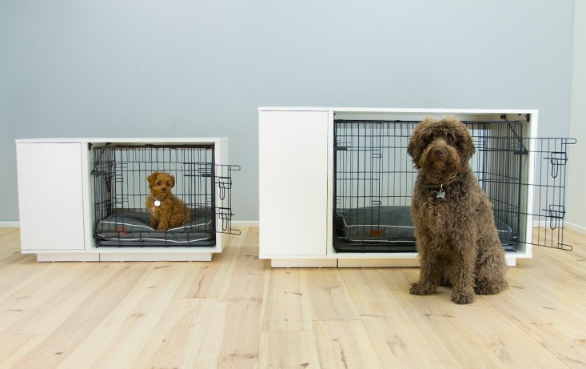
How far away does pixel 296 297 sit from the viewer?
9.02 ft

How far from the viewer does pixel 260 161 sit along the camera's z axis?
3.22 meters

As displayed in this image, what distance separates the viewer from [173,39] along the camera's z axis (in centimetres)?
439

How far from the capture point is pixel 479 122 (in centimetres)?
332

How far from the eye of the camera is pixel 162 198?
3.61m

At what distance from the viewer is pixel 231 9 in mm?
4391

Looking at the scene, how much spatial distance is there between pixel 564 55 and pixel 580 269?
202 centimetres

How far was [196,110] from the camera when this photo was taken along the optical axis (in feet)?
14.6

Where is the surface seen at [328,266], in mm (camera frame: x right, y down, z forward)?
(206, 479, 3316)

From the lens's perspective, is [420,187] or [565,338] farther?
[420,187]

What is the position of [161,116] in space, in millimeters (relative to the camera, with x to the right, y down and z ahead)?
(-1039, -535, 4449)

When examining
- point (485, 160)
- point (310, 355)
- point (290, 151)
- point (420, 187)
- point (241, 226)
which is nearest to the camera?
point (310, 355)

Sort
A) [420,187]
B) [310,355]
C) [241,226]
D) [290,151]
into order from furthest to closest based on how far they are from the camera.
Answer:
[241,226] > [290,151] > [420,187] > [310,355]

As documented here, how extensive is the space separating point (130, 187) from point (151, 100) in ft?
2.31

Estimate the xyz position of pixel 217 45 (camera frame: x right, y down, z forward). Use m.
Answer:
(-0.59, -1.08, 4.41)

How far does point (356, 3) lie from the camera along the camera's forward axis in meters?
4.40

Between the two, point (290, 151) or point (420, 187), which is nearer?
point (420, 187)

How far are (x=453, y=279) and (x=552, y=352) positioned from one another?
0.71 meters

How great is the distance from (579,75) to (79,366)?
416 cm

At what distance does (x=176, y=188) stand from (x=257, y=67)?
115cm

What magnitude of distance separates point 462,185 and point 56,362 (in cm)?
187

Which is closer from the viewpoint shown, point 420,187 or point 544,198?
point 420,187

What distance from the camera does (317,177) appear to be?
3225mm
